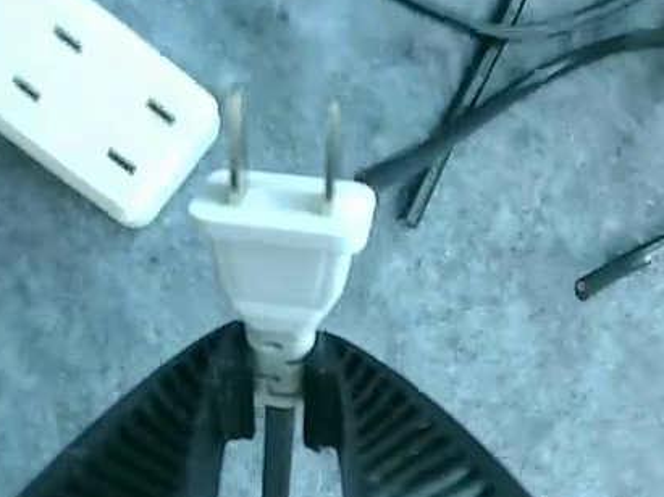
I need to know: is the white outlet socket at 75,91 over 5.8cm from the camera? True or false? True.
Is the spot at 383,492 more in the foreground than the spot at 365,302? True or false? True.
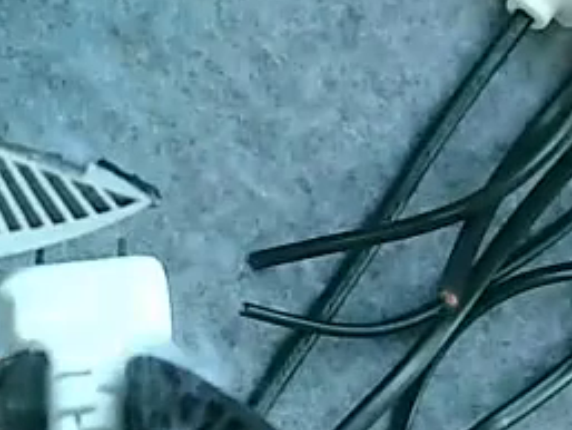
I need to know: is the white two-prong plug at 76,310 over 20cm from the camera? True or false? False.
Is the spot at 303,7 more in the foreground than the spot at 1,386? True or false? False.
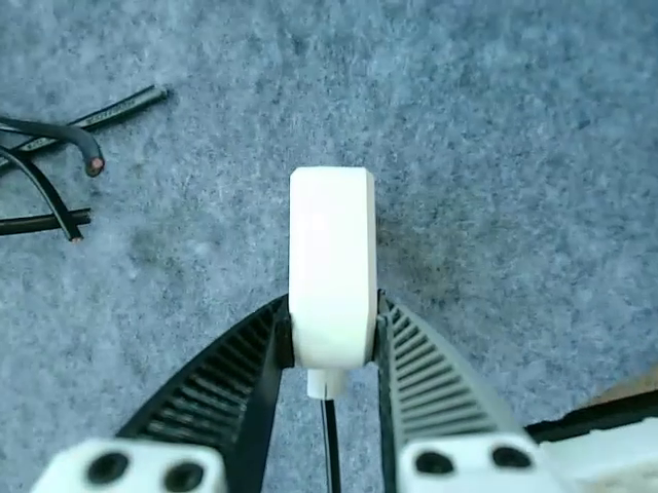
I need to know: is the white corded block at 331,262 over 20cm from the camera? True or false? False.
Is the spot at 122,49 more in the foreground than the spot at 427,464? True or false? False.
